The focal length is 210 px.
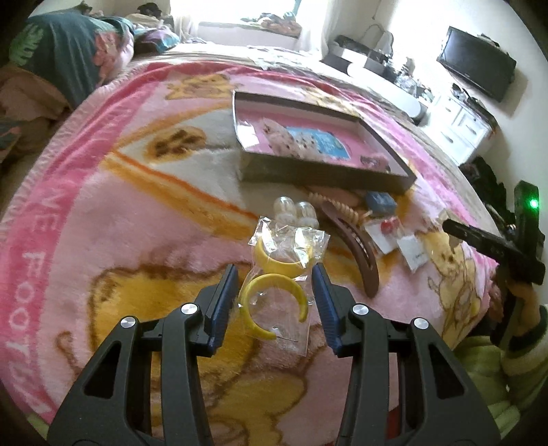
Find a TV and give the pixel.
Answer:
(476,62)

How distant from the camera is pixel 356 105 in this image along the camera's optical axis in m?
0.631

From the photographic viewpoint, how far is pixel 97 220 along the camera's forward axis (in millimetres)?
162

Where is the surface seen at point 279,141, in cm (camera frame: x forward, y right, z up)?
(24.0, 0.8, 9.2)

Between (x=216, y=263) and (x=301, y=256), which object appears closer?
(x=301, y=256)

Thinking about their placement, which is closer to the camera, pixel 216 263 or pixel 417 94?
pixel 216 263

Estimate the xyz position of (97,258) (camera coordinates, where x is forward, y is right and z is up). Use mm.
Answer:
(139, -160, -35)

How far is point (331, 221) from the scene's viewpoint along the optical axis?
0.642ft

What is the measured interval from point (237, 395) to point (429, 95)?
2.139 m

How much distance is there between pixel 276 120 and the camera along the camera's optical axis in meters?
0.372

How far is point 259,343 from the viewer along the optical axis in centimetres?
12.9

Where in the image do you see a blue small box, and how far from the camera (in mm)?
(380, 202), 248 mm

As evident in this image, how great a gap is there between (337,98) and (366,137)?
0.305m

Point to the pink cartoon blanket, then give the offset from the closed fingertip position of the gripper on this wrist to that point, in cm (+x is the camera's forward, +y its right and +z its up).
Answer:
(137, 213), offset (4.9, -13.5, 4.0)

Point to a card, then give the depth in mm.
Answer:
[387, 228], 223 mm

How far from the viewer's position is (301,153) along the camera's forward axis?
0.261 meters

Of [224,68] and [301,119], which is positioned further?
[224,68]

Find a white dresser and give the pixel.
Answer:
(459, 124)

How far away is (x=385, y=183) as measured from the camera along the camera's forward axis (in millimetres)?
292

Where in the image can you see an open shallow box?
(319, 141)

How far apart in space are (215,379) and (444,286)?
291mm

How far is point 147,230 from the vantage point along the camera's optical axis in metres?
0.170

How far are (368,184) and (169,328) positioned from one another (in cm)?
29.9
